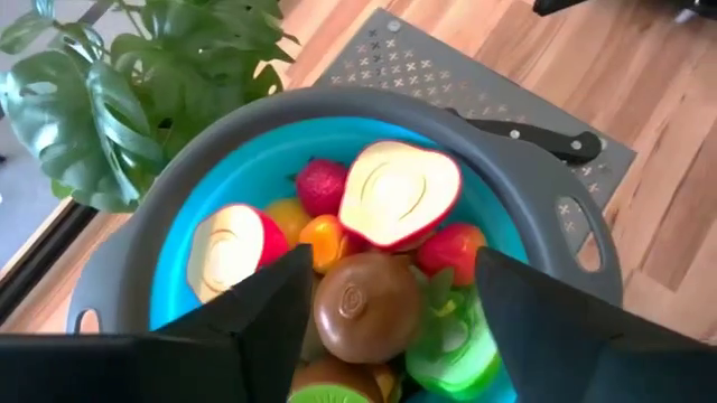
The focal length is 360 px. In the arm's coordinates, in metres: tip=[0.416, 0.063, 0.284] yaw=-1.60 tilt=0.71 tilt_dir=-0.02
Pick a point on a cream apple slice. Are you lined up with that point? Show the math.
Cream apple slice: at (401, 191)
Spot straight below the gripper: (385, 288)
Error right in the image ≈ 0.009 m
Error up in the image ≈ 0.047 m
Image right, in the arm's axes = (cos(yaw), sin(yaw)) = (cos(-1.60), sin(-1.60)) = (-0.029, -1.000)
Image up, in the arm's axes = (-sin(yaw), cos(yaw)) = (1.000, -0.029)
Move = error right × image right + error up × image up = 0.009 × (-0.029, -1.000) + 0.047 × (1.000, -0.029) = (0.047, -0.010) m
Goal = tip + move = (0.416, 0.063) + (0.047, -0.010) = (0.463, 0.053) m
Length of the move = √(0.047² + (-0.010)²) = 0.048 m
Lined up (within 0.02 m)? 0.048 ≥ 0.02, so no
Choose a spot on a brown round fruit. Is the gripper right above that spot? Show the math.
Brown round fruit: at (366, 302)
Spot straight below the gripper: (385, 288)
Error right in the image ≈ -0.009 m
Error up in the image ≈ -0.005 m
Image right, in the arm's axes = (cos(yaw), sin(yaw)) = (cos(-1.60), sin(-1.60)) = (-0.029, -1.000)
Image up, in the arm's axes = (-sin(yaw), cos(yaw)) = (1.000, -0.029)
Move = error right × image right + error up × image up = -0.009 × (-0.029, -1.000) + (-0.005) × (1.000, -0.029) = (-0.005, 0.009) m
Goal = tip + move = (0.416, 0.063) + (-0.005, 0.009) = (0.411, 0.072) m
Length of the move = √((-0.005)² + 0.009²) = 0.010 m
Lined up (within 0.02 m)? 0.010 < 0.02, so yes
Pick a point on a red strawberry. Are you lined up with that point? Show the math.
Red strawberry: at (322, 175)
Spot straight below the gripper: (385, 288)
Error right in the image ≈ -0.032 m
Error up in the image ≈ 0.062 m
Image right, in the arm's axes = (cos(yaw), sin(yaw)) = (cos(-1.60), sin(-1.60)) = (-0.029, -1.000)
Image up, in the arm's axes = (-sin(yaw), cos(yaw)) = (1.000, -0.029)
Move = error right × image right + error up × image up = -0.032 × (-0.029, -1.000) + 0.062 × (1.000, -0.029) = (0.063, 0.030) m
Goal = tip + move = (0.416, 0.063) + (0.063, 0.030) = (0.479, 0.093) m
Length of the move = √(0.063² + 0.030²) = 0.070 m
Lined up (within 0.02 m)? 0.070 ≥ 0.02, so no
